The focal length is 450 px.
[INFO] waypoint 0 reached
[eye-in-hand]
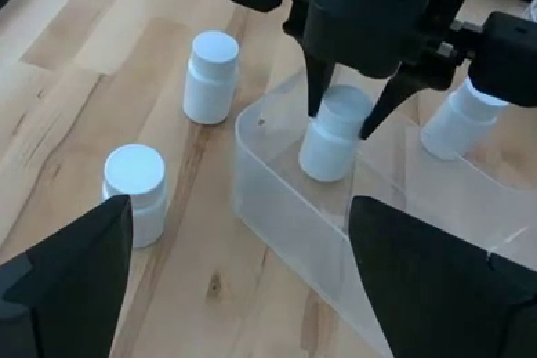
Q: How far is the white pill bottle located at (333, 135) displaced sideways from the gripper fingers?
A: right 88 mm
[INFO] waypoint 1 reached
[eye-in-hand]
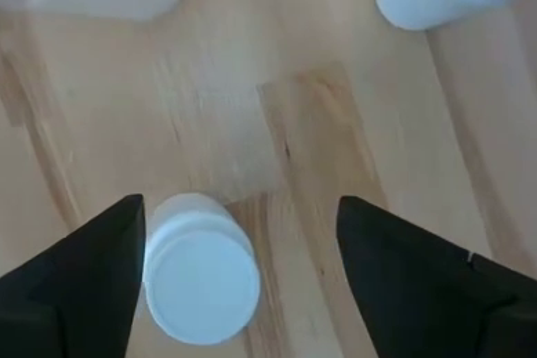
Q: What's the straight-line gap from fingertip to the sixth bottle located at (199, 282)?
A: 57 mm
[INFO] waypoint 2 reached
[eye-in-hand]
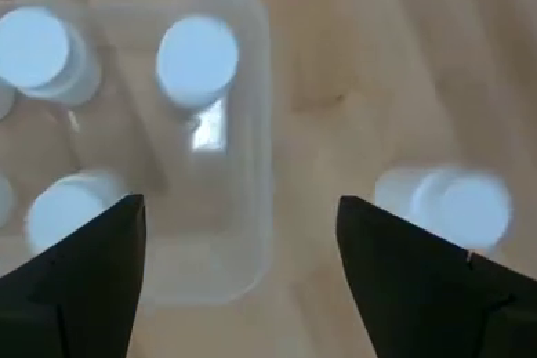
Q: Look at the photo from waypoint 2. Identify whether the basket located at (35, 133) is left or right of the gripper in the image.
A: left
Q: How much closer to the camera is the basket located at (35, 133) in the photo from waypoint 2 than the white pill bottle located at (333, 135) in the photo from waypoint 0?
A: 86 mm
